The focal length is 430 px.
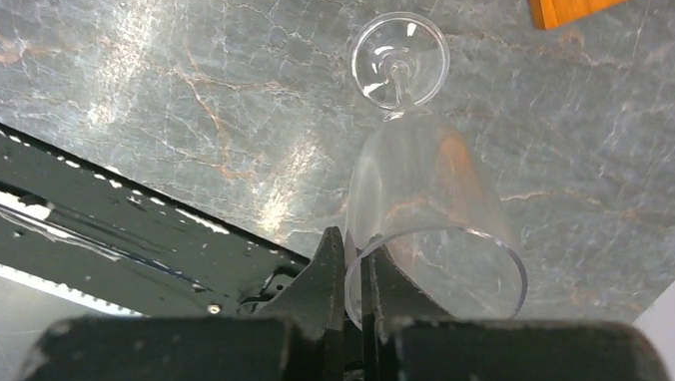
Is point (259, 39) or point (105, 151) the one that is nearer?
point (259, 39)

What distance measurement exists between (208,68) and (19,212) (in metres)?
0.19

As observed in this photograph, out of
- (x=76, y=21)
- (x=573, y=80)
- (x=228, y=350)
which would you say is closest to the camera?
(x=228, y=350)

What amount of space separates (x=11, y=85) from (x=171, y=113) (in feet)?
0.36

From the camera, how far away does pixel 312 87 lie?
0.33 m

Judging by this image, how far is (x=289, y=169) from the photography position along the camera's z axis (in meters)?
0.35

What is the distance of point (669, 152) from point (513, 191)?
0.463ft

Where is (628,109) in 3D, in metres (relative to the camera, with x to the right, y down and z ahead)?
(0.240, -0.067, 0.341)

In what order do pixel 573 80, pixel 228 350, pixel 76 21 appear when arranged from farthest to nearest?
pixel 573 80 → pixel 76 21 → pixel 228 350

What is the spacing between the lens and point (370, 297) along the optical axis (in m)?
0.09

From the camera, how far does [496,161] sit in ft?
1.17

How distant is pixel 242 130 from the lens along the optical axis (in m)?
0.34

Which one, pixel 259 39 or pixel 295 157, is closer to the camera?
pixel 259 39

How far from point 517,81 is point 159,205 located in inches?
11.91

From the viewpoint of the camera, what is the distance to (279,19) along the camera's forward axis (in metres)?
0.30

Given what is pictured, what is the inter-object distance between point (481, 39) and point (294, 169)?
17.5 centimetres

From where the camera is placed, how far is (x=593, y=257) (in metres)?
0.40

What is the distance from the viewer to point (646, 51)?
322 millimetres

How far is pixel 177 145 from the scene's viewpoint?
338 mm

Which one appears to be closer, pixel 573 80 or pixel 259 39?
pixel 259 39

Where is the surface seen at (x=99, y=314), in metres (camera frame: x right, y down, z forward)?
(-0.213, 0.111, 0.397)

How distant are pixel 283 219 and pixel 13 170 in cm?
20.7

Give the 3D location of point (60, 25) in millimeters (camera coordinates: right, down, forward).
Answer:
(-188, -112, 301)
